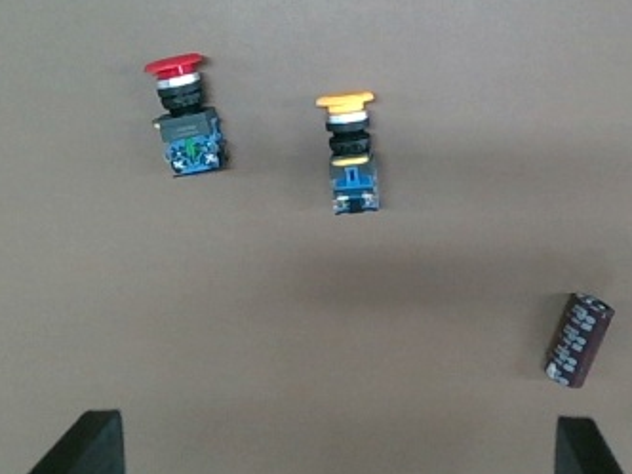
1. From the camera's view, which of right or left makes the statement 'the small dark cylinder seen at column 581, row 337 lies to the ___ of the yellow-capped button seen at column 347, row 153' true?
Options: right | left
right
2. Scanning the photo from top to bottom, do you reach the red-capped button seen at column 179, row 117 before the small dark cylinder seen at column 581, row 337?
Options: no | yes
yes
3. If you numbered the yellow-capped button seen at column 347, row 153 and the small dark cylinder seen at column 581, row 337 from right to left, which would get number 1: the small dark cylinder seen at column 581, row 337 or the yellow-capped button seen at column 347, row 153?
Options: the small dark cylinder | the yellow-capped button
the small dark cylinder
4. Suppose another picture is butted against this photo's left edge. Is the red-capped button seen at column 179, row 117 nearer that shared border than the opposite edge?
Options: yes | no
yes
